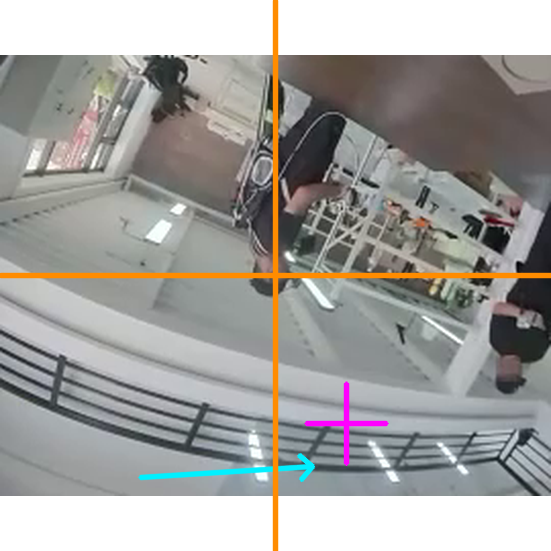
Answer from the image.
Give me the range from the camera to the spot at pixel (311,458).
3.18 m

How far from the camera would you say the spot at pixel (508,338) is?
2.03 m

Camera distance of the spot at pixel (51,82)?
1.85 m

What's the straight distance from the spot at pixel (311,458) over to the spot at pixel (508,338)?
2.31 m

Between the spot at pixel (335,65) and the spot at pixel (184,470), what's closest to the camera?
the spot at pixel (335,65)

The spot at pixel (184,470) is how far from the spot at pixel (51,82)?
3.79 m

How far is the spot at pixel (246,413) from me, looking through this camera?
2.85 m

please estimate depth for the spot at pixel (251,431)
2.91 m

